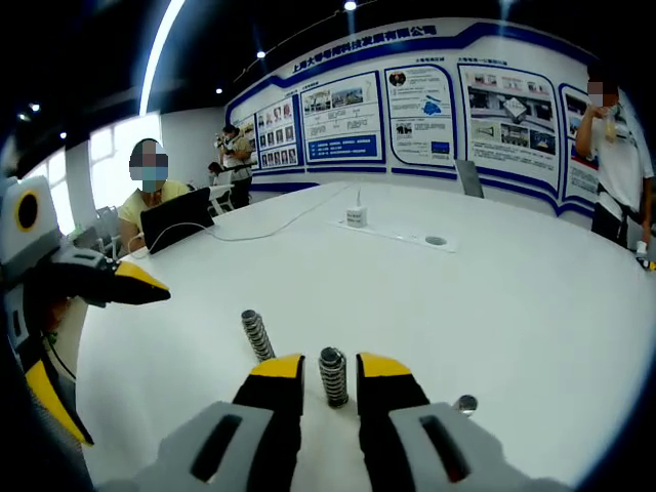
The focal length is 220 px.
Question: In three-dimensional space, how far apart are the spot at (499, 236) and the small round metal stub located at (466, 405)? Reply in plain English.
Answer: The spot at (499, 236) and the small round metal stub located at (466, 405) sit about 446 mm from each other.

Question: Now determine: the coiled steel spring located at (330, 376) or the spot at (425, 178), which is farther from the camera? Reply in plain English.
Answer: Of the two, the coiled steel spring located at (330, 376) and the spot at (425, 178), the farther is the spot at (425, 178).

Question: Which one is deeper in the image, the small round metal stub located at (466, 405) or the spot at (197, 378)? Reply in plain English.
Answer: Depth comparison of the spot at (197, 378) and the small round metal stub located at (466, 405): the farther is the spot at (197, 378).

Question: depth of the spot at (499, 236)
Reply in plain English.
Answer: In camera coordinates, the spot at (499, 236) has a depth of 369 mm.

Question: Tell me the distance from the viewpoint to the spot at (388, 141). Reply in plain English.
Answer: The z-distance from the camera to the spot at (388, 141) is 1966 mm.

